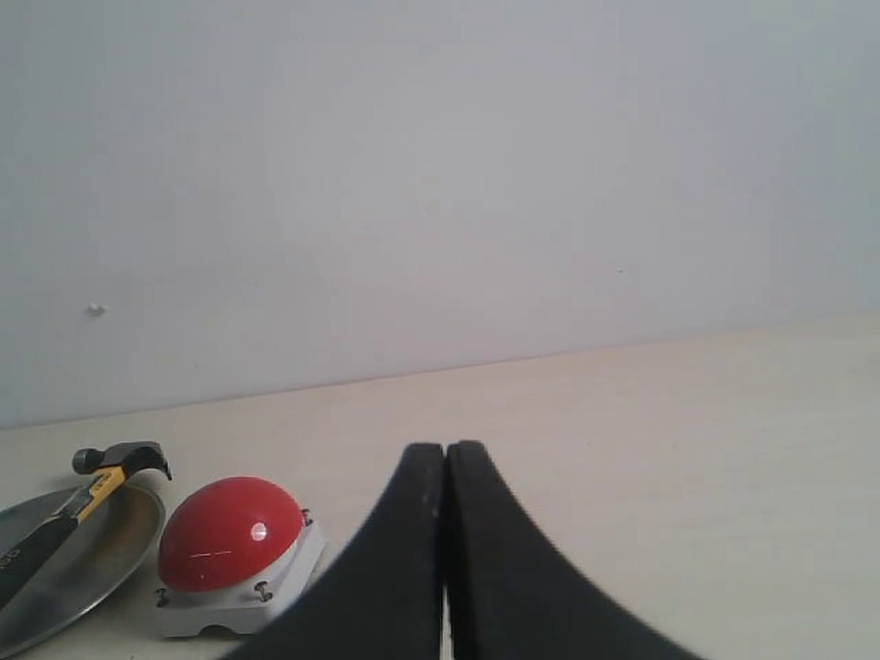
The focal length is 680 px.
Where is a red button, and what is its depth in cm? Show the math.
Location: (227, 534)
Opposite edges: (158, 556), (321, 556)
Size in the image = 321 − 158 = 163 px
Actual size ≈ 10.3 cm
Depth = focal length × actual size ÷ size in the image = 680 × 10.3 ÷ 163 = 43.0 cm
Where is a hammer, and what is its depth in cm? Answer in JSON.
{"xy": [103, 468], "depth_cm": 61.3}
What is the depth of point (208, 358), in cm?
76.1
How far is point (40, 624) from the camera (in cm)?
46.0
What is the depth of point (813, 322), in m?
0.697
